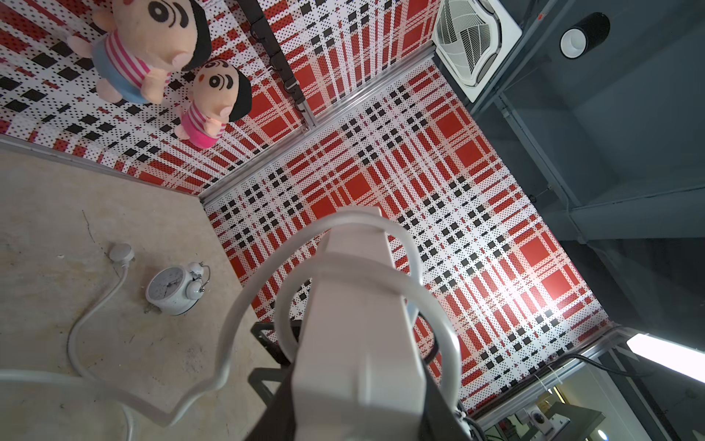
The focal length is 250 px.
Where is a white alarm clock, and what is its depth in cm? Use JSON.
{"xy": [174, 288], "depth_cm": 46.8}
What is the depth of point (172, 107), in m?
0.562
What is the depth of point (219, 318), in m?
0.626
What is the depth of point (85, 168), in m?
0.515
